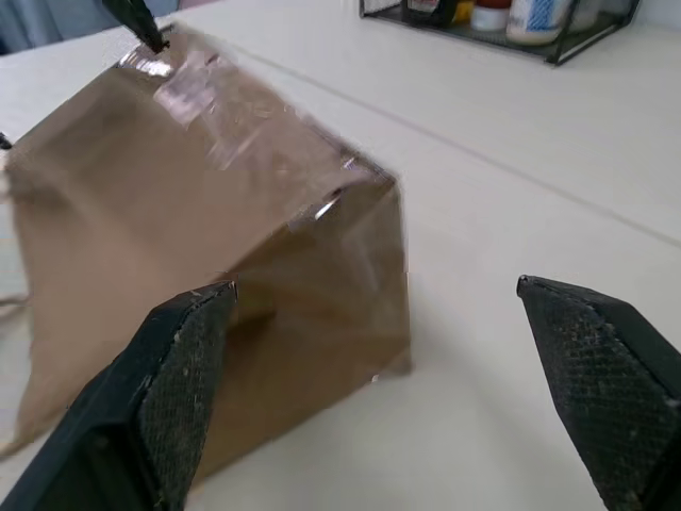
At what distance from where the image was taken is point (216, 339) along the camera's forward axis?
8.8 centimetres

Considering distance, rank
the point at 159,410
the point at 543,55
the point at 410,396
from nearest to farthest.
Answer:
the point at 159,410, the point at 410,396, the point at 543,55

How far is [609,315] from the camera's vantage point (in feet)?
0.236

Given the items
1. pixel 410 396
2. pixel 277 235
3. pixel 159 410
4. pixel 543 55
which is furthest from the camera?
pixel 543 55

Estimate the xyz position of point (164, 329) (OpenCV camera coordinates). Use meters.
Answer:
(-0.029, 0.012, 0.071)

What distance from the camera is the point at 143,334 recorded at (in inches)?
2.77

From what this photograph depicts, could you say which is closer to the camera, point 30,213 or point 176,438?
point 176,438

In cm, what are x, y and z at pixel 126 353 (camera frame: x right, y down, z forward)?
(-3.3, 1.6, 6.6)

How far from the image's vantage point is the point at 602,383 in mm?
71

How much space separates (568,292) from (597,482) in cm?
3.4

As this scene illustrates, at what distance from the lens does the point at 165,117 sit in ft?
0.543

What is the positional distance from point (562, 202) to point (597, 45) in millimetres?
298

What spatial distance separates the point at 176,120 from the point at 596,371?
158mm

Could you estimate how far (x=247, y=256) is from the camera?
4.40 inches

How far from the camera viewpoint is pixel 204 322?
0.082 meters

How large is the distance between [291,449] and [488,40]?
479 mm

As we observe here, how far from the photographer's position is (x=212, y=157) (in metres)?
0.137

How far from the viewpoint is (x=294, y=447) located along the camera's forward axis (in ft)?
0.505

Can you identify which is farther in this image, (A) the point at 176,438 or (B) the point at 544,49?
(B) the point at 544,49

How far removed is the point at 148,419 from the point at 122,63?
193 millimetres

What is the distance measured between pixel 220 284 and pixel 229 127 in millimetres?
75

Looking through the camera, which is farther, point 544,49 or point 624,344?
point 544,49

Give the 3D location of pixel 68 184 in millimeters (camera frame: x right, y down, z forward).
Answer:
(-115, -31, 179)
